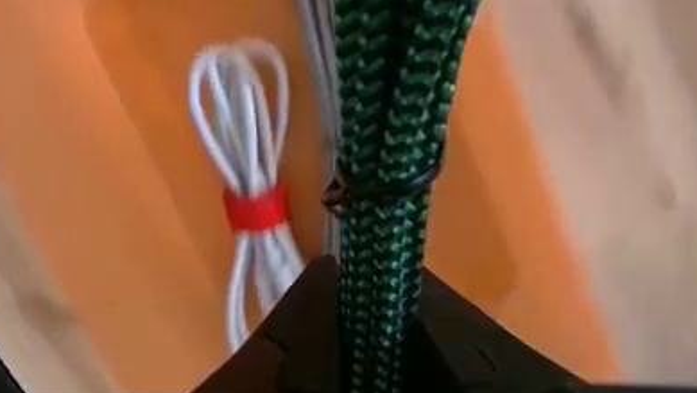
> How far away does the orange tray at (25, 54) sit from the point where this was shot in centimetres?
Approx. 20.5 cm
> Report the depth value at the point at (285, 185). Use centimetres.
Approx. 21.3 cm
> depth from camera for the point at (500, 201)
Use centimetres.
Approx. 20.9 cm
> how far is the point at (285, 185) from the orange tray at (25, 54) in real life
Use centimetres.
Approx. 10.9 cm
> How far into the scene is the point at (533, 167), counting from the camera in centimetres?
Approx. 20.4 cm
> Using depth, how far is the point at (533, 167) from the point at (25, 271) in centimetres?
Approx. 20.5 cm
